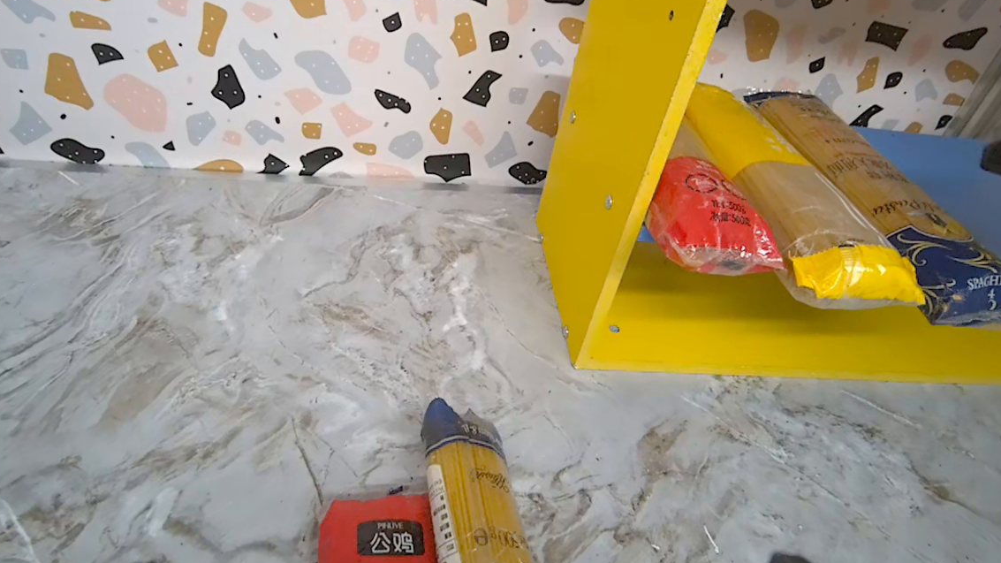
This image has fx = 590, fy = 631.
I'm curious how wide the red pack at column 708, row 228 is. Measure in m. Around 0.078 m across.
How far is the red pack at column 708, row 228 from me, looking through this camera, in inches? It's about 14.6 in away.
